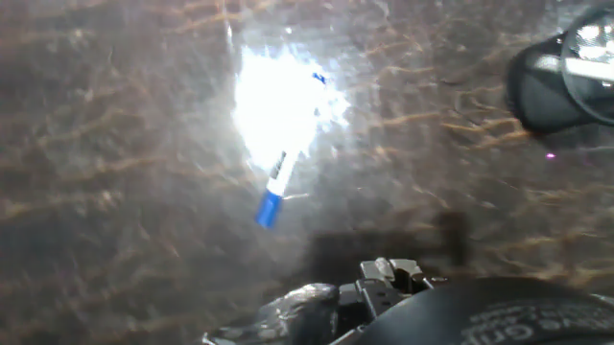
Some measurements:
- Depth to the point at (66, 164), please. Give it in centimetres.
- 39.5 centimeters.
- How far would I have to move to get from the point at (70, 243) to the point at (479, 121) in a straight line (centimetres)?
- 39.1 centimeters.
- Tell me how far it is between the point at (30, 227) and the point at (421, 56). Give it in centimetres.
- 39.0 centimeters.
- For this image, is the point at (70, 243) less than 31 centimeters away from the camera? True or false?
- False.
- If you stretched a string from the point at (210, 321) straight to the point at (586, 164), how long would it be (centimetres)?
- 37.8 centimeters.
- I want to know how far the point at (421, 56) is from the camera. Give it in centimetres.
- 40.1 centimeters.
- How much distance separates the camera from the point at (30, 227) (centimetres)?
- 39.6 centimeters.
